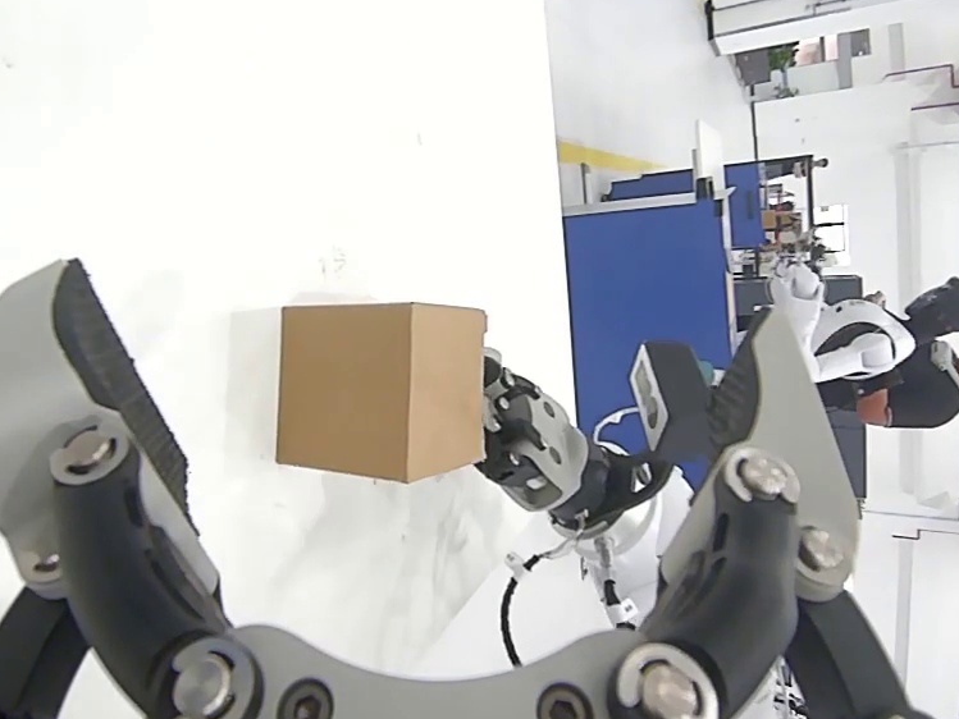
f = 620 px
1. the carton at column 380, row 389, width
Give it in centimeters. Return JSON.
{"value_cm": 10.4}
